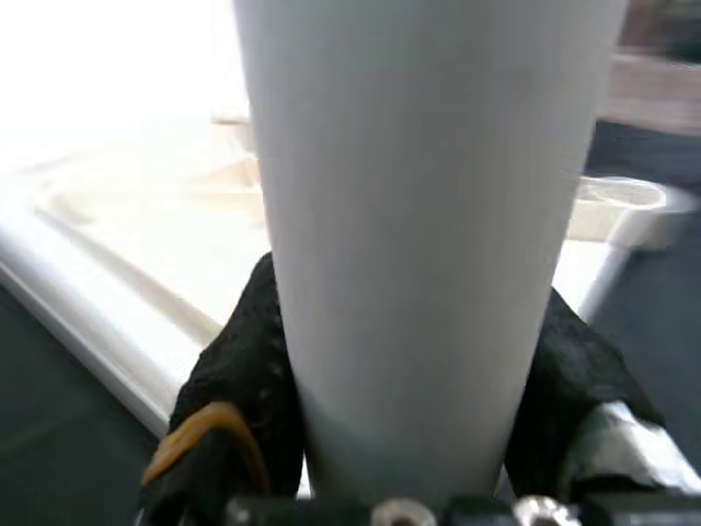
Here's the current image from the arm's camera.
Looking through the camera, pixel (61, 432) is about 0.195 m away.
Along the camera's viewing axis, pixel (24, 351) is 0.231 m out.
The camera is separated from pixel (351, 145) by 0.045 m.
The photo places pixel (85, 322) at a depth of 0.211 m.
